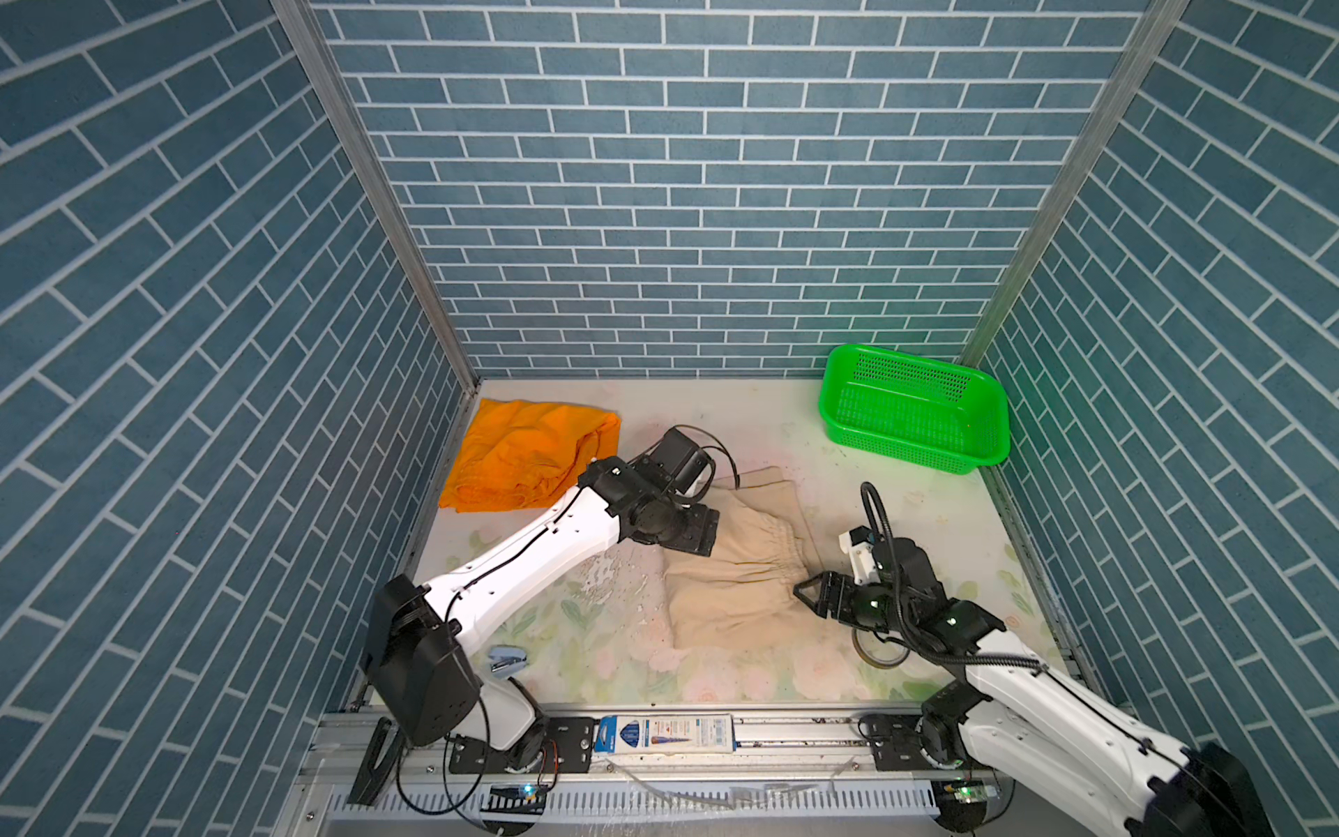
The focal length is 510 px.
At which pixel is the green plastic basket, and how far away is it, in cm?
(929, 414), 118.0 cm
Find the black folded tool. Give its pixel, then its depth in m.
(370, 781), 0.704 m
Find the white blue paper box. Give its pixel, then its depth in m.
(614, 734), 0.753 m
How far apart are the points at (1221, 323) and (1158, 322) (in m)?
0.09
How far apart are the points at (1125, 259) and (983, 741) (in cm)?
73.8
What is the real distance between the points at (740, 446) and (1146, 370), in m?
0.69
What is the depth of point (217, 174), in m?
0.61
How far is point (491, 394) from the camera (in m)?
1.23
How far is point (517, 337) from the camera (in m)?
1.20
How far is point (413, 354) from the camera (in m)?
1.06
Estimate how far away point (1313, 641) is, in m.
0.55
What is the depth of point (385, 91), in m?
0.81
